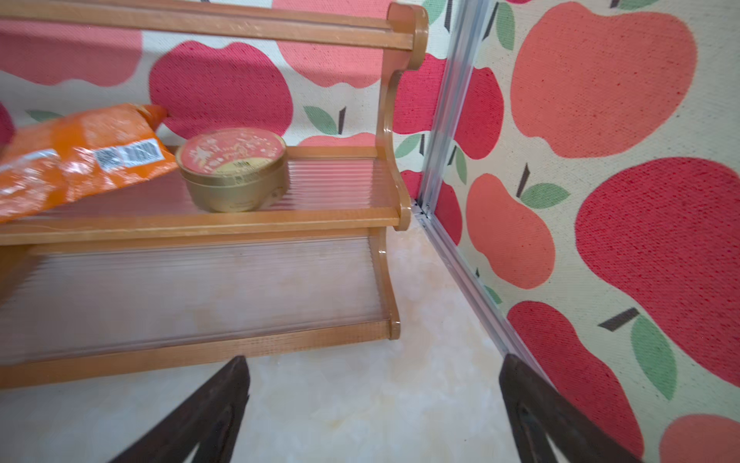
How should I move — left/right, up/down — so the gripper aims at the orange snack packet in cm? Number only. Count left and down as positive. +25.5, -3.5
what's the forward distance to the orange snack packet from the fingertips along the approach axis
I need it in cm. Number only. 15.6
